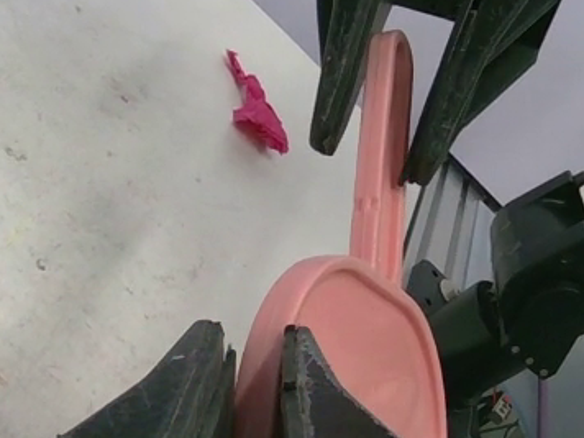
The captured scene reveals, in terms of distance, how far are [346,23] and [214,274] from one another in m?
0.213

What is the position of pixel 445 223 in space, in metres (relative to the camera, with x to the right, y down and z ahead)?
(0.138, 0.005, 0.647)

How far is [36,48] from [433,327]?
296 millimetres

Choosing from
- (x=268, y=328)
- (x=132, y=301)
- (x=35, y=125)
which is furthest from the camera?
(x=35, y=125)

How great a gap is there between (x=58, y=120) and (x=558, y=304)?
291mm

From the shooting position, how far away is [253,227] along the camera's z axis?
446mm

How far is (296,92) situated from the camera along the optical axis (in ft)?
1.966

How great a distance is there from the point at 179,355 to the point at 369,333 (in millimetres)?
80

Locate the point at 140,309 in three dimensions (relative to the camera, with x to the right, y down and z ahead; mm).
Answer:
(-74, 44, 343)

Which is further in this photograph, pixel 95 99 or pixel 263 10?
pixel 263 10

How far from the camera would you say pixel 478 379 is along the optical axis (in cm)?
44.5

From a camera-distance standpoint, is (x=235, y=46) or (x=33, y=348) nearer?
(x=33, y=348)

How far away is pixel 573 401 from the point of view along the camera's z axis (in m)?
0.606

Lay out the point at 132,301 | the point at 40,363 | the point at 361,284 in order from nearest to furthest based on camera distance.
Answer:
the point at 361,284
the point at 40,363
the point at 132,301

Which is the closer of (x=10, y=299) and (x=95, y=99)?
(x=10, y=299)

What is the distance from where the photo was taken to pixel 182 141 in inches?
17.71

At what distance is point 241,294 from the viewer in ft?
1.312

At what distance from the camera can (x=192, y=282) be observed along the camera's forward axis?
378 mm

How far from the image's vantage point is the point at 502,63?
23.9 centimetres

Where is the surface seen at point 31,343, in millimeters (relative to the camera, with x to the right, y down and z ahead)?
(-109, 52, 291)

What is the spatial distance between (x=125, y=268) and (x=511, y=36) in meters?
0.212

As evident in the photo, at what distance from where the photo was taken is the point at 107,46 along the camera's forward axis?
45.7cm
